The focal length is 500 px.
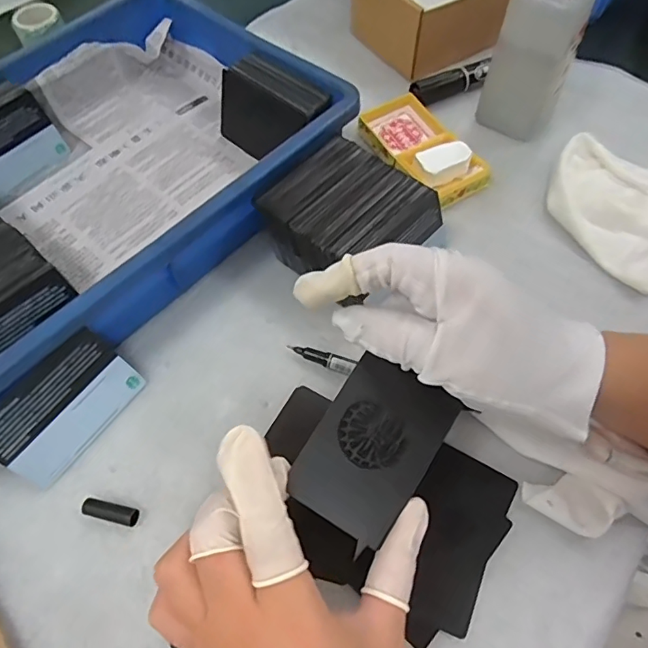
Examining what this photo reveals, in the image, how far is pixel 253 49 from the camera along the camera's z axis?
40.8 cm

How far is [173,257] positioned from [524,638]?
0.962 feet

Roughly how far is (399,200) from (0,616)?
0.330 m

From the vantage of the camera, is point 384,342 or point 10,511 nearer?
point 384,342

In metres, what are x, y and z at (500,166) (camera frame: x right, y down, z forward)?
(0.145, -0.128, 0.417)

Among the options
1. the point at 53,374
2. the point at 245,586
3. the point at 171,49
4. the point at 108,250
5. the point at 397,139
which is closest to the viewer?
the point at 245,586

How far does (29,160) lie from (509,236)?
0.386 meters

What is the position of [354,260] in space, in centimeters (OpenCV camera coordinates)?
(1.4, -2.8, 22.8)

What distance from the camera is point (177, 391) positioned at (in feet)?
1.060

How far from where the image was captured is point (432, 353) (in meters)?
0.217

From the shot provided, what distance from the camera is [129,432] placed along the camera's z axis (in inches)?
12.16

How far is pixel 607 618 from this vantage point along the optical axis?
251mm

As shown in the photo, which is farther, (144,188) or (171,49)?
(171,49)

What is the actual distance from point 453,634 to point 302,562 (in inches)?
4.85

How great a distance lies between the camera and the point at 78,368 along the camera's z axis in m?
0.302

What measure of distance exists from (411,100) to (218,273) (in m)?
0.220

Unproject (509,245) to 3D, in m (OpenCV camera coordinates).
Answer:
(0.137, -0.057, 0.371)

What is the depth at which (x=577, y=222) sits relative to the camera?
37.2cm

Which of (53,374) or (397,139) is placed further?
(397,139)

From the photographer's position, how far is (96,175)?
42.0 centimetres

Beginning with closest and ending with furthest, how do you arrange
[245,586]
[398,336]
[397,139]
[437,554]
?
[245,586], [398,336], [437,554], [397,139]

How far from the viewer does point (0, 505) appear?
28.4 centimetres
